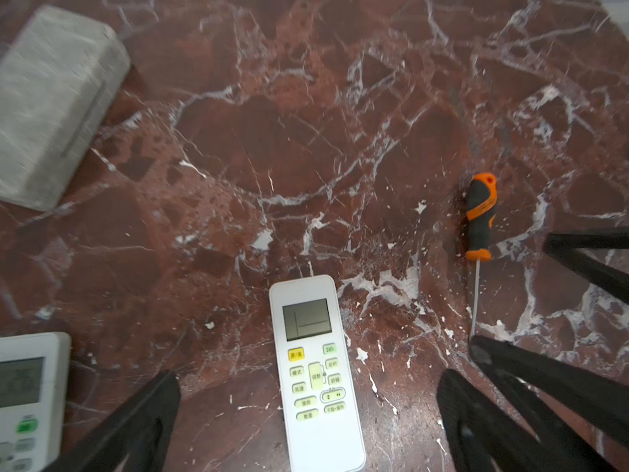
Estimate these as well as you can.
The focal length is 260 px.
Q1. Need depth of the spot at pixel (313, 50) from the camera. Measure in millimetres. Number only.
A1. 296

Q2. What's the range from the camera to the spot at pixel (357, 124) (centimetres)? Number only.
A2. 28.0

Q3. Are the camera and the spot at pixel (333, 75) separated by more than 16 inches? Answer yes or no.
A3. no

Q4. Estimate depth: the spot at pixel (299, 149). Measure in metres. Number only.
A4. 0.263

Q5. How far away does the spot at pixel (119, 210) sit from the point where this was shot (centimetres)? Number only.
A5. 22.3

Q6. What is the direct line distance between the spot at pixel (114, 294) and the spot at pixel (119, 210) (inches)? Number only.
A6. 2.6

